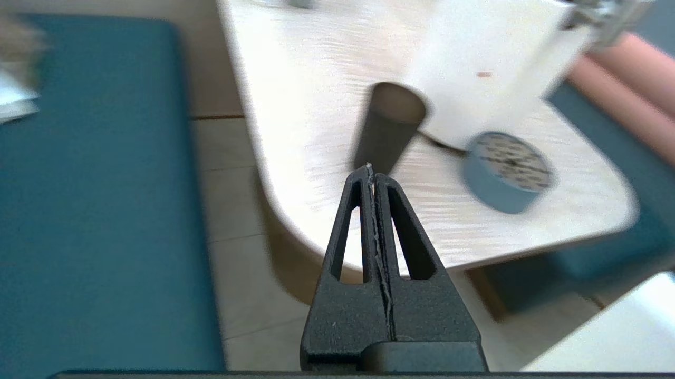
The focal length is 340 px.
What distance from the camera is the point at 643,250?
3.276 feet

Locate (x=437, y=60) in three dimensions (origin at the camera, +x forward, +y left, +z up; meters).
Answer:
(0.496, -0.142, 0.192)

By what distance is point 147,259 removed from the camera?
648 mm

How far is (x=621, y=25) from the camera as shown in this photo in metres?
0.36

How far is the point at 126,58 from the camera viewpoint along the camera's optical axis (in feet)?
3.44

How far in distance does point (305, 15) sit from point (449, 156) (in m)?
0.49

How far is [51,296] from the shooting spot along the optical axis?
1.870 feet

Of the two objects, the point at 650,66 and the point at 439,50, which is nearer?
the point at 439,50

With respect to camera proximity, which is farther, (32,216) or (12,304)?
(32,216)

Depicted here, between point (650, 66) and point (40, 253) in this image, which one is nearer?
point (40, 253)

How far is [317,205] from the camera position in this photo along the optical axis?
429 mm

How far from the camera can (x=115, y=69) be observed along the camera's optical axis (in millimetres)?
998

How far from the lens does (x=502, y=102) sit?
47.8 cm

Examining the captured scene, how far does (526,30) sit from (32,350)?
0.82 m

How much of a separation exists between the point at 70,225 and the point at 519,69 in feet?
2.67

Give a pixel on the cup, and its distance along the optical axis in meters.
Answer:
[389,127], 0.386 meters

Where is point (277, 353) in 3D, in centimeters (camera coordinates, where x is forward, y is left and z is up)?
(103.3, 18.7, -49.0)

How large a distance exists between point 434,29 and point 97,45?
1.08 m
